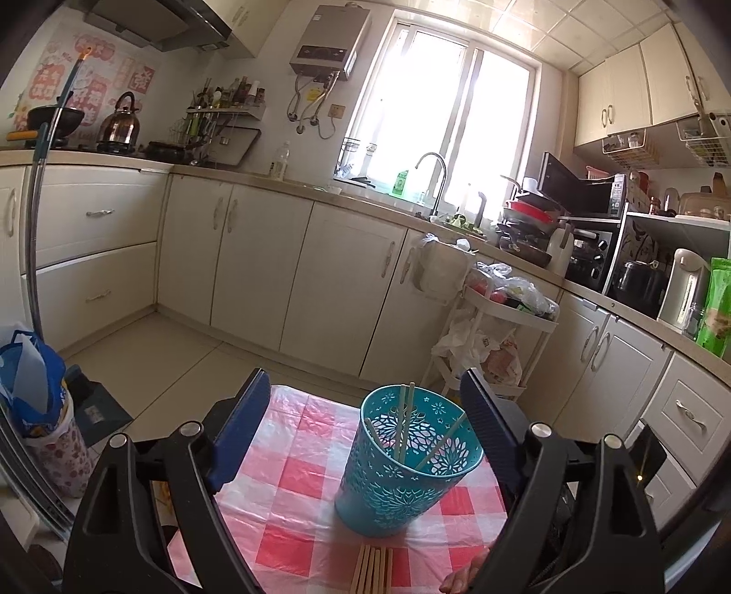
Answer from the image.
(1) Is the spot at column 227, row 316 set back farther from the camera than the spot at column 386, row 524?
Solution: Yes
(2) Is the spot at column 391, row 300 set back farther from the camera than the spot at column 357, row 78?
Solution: No
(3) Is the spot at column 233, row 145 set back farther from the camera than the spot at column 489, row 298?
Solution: Yes
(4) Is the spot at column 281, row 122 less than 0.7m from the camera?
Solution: No
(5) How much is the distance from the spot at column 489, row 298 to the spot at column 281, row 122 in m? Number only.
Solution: 1.48
